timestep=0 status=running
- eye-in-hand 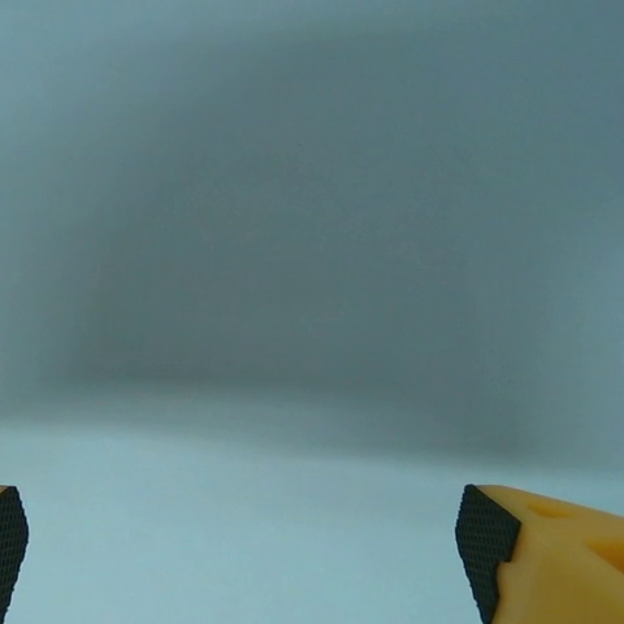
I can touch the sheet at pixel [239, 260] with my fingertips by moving zero millimetres left, thirty-two millimetres up and forty-five millimetres forward.
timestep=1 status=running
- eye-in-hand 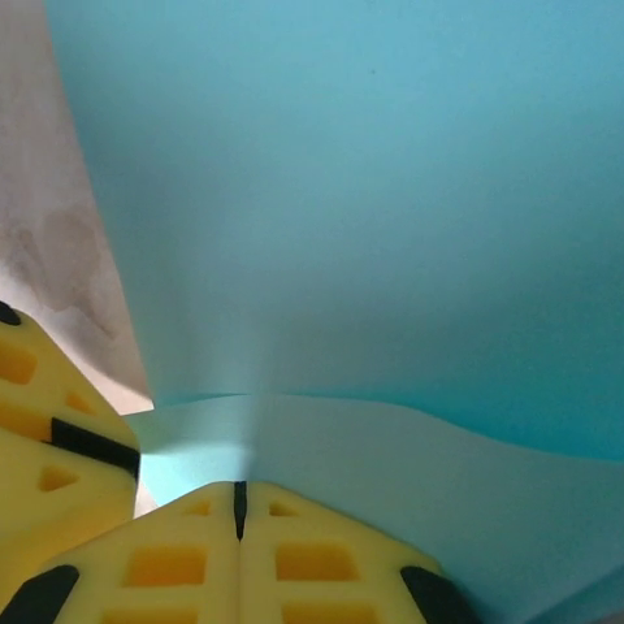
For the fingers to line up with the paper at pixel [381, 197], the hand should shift sixteen millimetres right.
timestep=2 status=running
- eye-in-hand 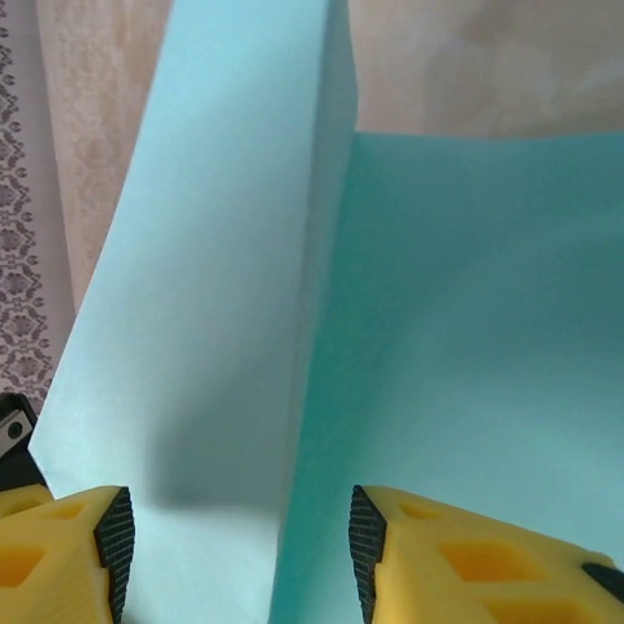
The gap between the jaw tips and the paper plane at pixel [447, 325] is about seventy-one millimetres.
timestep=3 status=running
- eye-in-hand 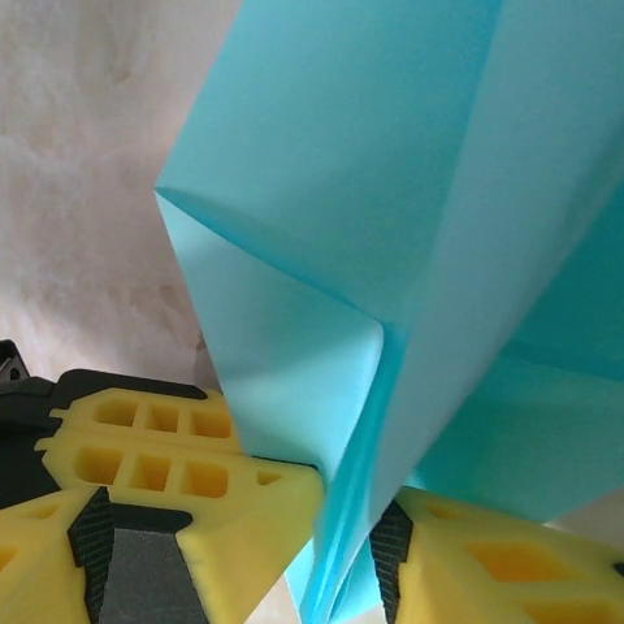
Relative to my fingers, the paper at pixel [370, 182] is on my right.
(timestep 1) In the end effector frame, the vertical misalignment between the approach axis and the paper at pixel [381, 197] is fifty-nine millimetres up.
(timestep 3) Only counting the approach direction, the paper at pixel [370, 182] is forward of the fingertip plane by twenty-one millimetres.
